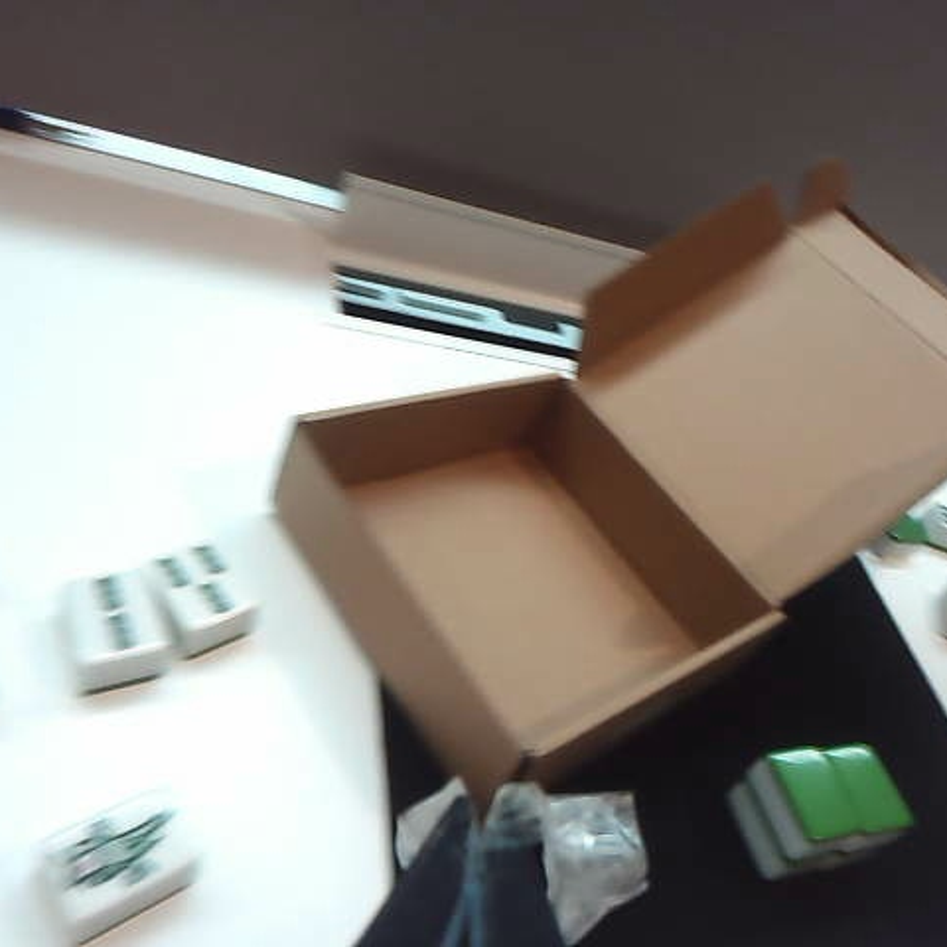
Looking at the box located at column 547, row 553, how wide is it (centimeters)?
In reality, the box located at column 547, row 553 is 20.7 centimeters wide.
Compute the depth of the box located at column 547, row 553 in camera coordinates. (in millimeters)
The z-distance from the camera to the box located at column 547, row 553 is 522 millimeters.
